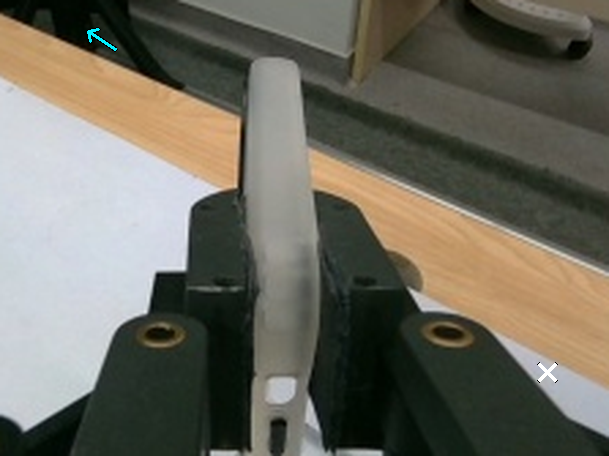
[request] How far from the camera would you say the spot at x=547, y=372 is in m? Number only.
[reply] 0.337
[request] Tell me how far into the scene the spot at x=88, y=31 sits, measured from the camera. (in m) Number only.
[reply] 1.604
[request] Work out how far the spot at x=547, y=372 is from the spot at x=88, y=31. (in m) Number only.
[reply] 1.600
